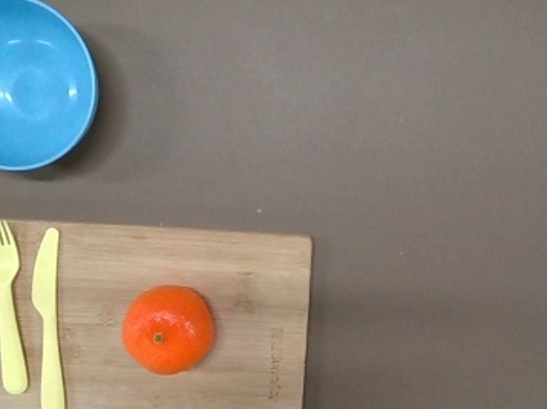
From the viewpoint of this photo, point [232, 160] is 53.9 centimeters away.
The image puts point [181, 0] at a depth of 53.4 centimeters.
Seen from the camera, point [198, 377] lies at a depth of 53.6 centimeters.
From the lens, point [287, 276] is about 53.0 centimeters away.
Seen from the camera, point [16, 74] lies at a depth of 52.6 centimeters.
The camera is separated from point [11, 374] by 53.4 centimeters.
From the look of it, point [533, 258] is 53.5 centimeters from the camera.
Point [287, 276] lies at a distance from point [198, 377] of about 12.5 centimeters.
